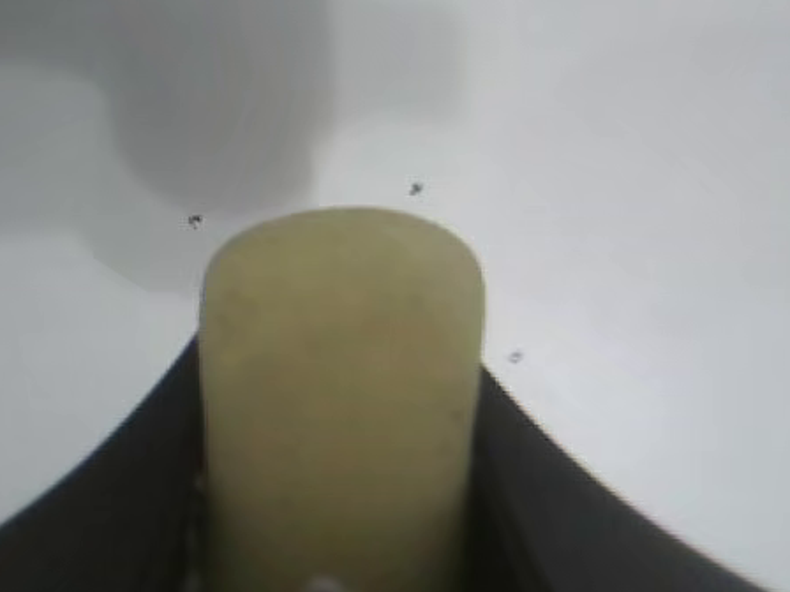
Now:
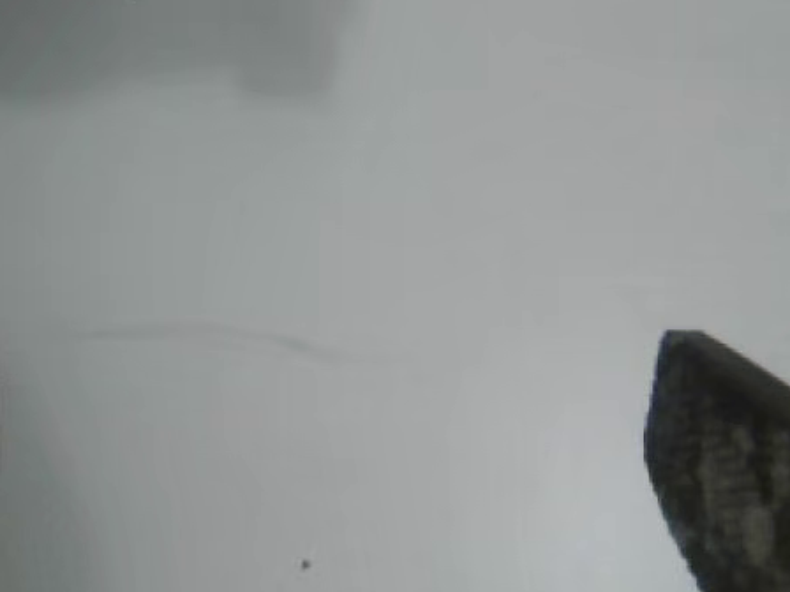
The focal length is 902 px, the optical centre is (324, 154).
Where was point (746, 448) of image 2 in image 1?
on the gripper
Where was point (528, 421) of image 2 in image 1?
[692, 12]
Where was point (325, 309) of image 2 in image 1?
out of view
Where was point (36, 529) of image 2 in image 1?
out of view
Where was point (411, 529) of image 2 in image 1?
[510, 145]
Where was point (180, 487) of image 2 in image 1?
[187, 49]
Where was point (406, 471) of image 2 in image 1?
[515, 61]
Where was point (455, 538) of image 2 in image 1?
[570, 163]
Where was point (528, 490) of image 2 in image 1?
[679, 106]
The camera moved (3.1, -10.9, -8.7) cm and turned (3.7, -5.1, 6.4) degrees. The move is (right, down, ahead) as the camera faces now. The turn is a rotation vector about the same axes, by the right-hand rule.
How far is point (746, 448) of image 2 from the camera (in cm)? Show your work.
In image 1: it moves with the camera, so can't triangulate
Depth by eye ≈ 9.9 cm
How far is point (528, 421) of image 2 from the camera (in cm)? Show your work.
In image 1: (692, 12)
Lens distortion: small
Without the rotation = (692, 12) rotated by (-3.7, 5.1, -6.4) degrees = (769, 21)
Disparity in y = 21 - 421 = -400 px
Pixels from centre = 21 - 154 = -133 px
Depth = (focal length × move down - pixels from centre × move ahead) / disparity = (902 × (-10.9) - (-133) × (-8.7)) / (-400) = (-9831.8 - 1157.1) / (-400) = -10988.9 / (-400) = 27.5 cm
